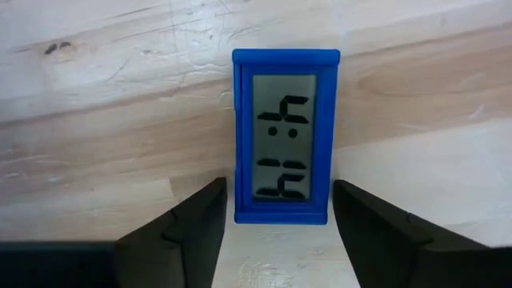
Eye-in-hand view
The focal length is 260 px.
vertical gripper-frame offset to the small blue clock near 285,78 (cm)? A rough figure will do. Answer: up 5
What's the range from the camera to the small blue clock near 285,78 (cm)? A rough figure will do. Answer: 9
